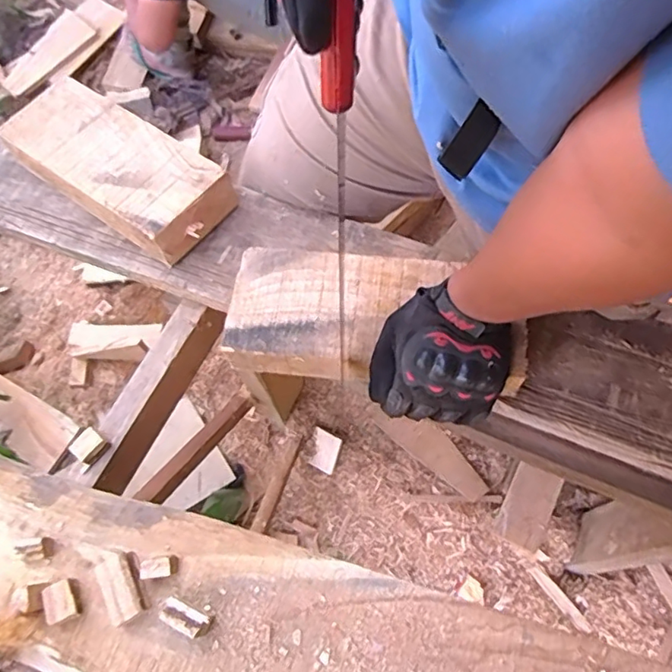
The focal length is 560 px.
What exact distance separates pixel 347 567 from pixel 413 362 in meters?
0.198

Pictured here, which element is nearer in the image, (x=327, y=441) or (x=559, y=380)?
(x=559, y=380)

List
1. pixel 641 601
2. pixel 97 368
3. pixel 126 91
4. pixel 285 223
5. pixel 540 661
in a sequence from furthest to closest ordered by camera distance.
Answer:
pixel 126 91, pixel 97 368, pixel 641 601, pixel 285 223, pixel 540 661

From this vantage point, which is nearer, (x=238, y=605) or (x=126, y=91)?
(x=238, y=605)

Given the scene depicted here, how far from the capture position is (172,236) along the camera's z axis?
616mm

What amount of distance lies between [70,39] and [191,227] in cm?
156.1

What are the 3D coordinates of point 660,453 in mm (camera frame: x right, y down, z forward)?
(313, 113, 539)

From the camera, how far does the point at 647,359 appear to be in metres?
0.576

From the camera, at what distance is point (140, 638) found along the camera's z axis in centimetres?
50.2

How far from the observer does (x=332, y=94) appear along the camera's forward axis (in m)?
0.312

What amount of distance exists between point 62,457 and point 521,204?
49.67 inches

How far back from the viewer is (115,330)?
1.314 meters

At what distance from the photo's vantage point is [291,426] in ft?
4.001

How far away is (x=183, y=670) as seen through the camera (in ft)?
1.598

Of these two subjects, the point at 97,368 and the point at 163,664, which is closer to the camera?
the point at 163,664

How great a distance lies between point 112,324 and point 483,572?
1.009m

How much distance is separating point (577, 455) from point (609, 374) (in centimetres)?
11.3

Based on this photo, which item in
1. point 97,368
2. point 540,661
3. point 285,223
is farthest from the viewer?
point 97,368

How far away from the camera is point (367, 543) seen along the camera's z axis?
1263 millimetres

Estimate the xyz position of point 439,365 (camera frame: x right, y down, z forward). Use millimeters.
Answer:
(90, 25, 483)

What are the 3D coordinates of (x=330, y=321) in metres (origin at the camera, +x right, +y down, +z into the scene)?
(-0.006, -0.014, 0.548)

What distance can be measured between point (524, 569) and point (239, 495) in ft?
2.060

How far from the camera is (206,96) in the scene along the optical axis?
1618 mm
